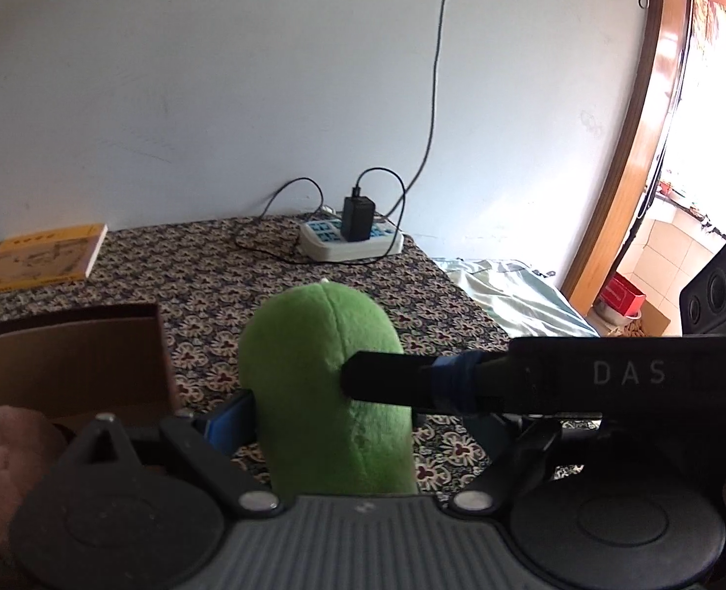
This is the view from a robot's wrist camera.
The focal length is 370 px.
<question>Does the brown cardboard box at column 67, row 362 appear deeper in the image than the patterned bedspread at column 219, row 284?
1) No
2) Yes</question>
<answer>1) No</answer>
<question>The charger at column 351, row 235 closer than pixel column 558, row 451?
1) No
2) Yes</question>
<answer>1) No</answer>
<question>Distance of the green plush toy at column 327, row 387 from the lens?
1) 0.08 m
2) 0.12 m
3) 0.05 m</question>
<answer>2) 0.12 m</answer>
<question>State how much farther from the camera pixel column 402, row 112 is than pixel column 106, row 359.
1) 0.20 m
2) 2.09 m
3) 0.44 m
4) 0.96 m</question>
<answer>3) 0.44 m</answer>
